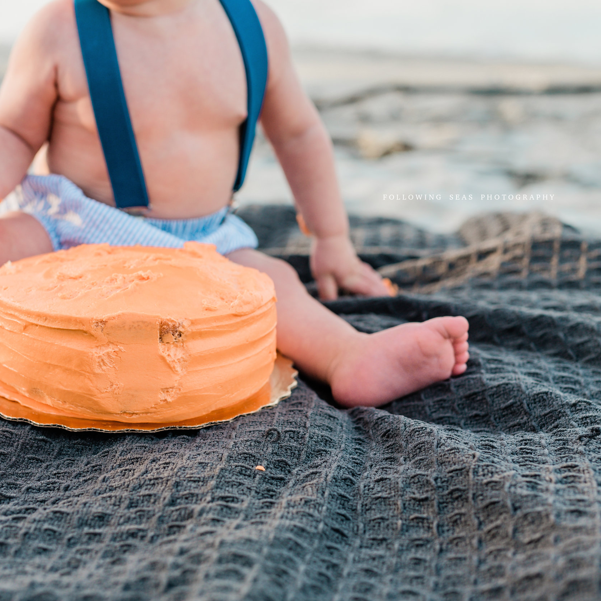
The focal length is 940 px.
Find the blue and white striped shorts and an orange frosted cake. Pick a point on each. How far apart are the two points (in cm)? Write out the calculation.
Blue and white striped shorts: at (116, 222), depth: about 79.1 cm
Orange frosted cake: at (129, 331), depth: about 62.5 cm
Difference in the image plane: about 8.7 cm
Depth difference = 79.1 - 62.5 = 16.6 cm
Total distance = sqrt(difference in the image plane^2 + depth difference^2) = sqrt(8.7^2 + 16.6^2) = 18.7 cm
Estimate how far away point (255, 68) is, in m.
0.807
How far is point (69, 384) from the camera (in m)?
0.647
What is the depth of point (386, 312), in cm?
86.8
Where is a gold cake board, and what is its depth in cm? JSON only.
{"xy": [19, 412], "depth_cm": 66.3}
